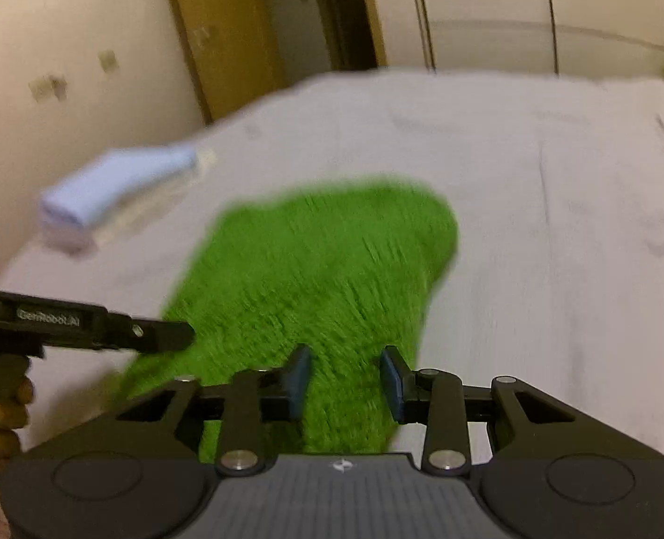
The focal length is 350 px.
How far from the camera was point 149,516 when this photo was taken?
1.49 inches

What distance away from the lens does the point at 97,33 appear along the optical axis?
3.702ft

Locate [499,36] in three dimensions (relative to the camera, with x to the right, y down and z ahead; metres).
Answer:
(1.009, -1.444, 1.598)

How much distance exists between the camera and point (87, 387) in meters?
0.245

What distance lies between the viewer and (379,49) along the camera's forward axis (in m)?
1.968

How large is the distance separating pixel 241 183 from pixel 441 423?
535 millimetres

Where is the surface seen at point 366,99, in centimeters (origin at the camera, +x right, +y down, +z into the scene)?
(8.3, -42.9, 79.6)

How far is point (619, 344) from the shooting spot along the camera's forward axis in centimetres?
18.7

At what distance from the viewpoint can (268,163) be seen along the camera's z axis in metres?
0.585

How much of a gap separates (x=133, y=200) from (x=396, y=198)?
1.464 ft

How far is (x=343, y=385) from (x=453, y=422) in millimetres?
112

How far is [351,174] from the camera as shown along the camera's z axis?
1.647 ft

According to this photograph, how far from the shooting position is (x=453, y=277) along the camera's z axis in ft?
0.950

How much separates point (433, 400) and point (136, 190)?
0.565 m

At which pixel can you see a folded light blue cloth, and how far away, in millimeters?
[112,185], 495 millimeters

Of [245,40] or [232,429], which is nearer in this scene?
[232,429]

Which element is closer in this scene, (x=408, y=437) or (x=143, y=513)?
(x=143, y=513)

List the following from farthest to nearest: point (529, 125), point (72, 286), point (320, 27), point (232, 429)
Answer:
point (320, 27)
point (529, 125)
point (72, 286)
point (232, 429)

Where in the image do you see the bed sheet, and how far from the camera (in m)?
(557,241), 0.301 m
